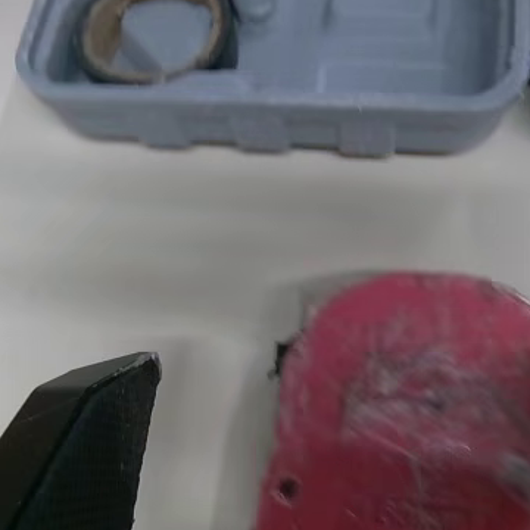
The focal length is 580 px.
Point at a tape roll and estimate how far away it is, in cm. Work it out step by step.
Location: (102, 22)
Edges: (78, 30), (234, 30)
Size in the image = 234 - 78 = 156 px
Actual size ≈ 4.0 cm
Depth = focal length * actual size / size in the image = 580 * 4.0 / 156 = 14.9 cm
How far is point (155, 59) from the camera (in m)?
0.15
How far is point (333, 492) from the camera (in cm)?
9.8
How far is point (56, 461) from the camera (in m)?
0.06
